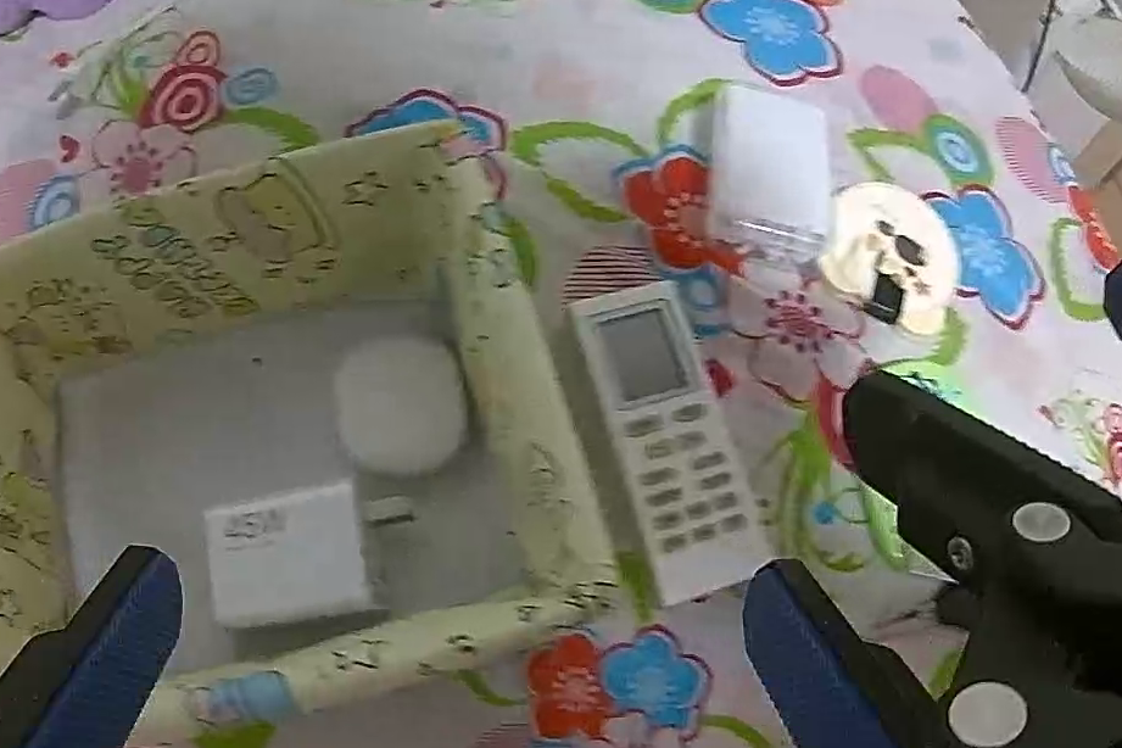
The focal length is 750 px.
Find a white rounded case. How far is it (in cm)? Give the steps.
Location: (397, 405)
Edge pixels: (394, 336), (409, 479)
Size in pixels = sqrt((409 - 394)^2 + (479 - 336)^2) = 144 px
Real size: about 5.3 cm
Distance from the camera = focal length * real size / size in pixels = 750 * 5.3 / 144 = 27.6 cm
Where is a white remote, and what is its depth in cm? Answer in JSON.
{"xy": [675, 437], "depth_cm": 26.5}
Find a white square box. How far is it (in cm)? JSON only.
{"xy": [770, 163], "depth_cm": 30.3}
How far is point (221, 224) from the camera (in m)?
0.234
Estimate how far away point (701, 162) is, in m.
0.339
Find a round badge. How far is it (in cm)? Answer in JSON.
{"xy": [893, 255], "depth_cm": 30.6}
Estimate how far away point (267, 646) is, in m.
0.248
